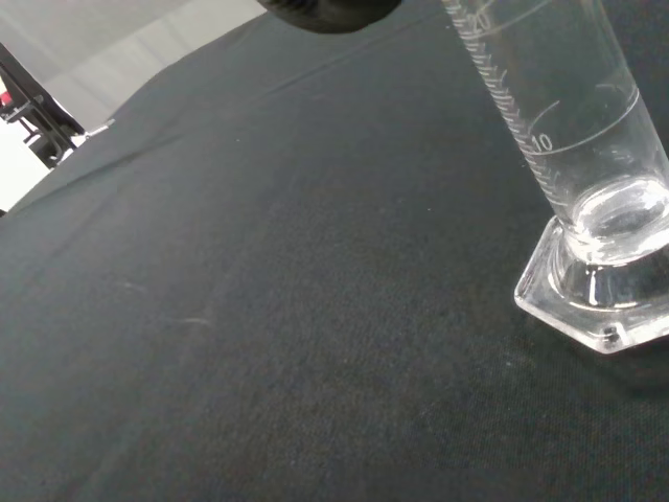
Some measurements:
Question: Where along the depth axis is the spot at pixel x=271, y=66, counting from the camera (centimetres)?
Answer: 58 cm

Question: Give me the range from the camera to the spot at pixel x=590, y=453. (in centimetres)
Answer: 13 cm

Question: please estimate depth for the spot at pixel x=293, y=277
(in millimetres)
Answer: 259 mm

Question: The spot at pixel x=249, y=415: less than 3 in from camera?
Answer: no

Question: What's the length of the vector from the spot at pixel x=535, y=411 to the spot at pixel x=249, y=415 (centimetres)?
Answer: 9 cm

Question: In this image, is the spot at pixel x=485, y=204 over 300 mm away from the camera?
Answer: no

